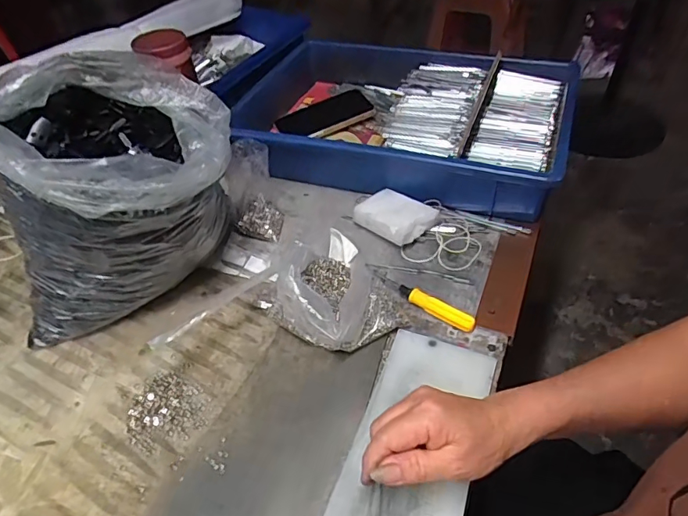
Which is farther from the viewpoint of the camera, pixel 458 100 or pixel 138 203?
pixel 458 100

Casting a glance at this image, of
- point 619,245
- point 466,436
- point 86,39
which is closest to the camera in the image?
point 466,436

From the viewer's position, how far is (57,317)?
45.7 cm

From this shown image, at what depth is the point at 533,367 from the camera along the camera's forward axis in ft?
3.662

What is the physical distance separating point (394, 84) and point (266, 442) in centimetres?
56.7

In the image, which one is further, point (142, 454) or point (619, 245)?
point (619, 245)

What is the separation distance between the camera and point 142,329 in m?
0.487

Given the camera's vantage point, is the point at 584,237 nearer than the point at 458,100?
No

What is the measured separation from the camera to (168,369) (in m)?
0.452

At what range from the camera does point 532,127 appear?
570 mm

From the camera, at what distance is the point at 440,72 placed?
26.79 inches

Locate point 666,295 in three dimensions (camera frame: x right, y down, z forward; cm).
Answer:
(80.5, 9.5, 116.7)

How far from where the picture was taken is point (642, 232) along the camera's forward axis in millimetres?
1282

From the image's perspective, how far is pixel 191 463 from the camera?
0.390 meters

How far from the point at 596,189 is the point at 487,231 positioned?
43.21 inches

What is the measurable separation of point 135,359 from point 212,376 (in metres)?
0.081

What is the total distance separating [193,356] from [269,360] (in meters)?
0.074

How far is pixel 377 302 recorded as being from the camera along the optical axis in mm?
467

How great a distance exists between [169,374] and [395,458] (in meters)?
0.235

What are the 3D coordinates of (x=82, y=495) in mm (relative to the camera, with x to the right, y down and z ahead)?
(-205, 186, 379)

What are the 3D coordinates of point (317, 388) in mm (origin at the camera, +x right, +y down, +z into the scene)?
(-23, 117, 425)

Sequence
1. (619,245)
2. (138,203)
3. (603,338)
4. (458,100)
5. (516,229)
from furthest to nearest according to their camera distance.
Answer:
1. (619,245)
2. (603,338)
3. (458,100)
4. (516,229)
5. (138,203)

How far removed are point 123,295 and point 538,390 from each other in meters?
0.372
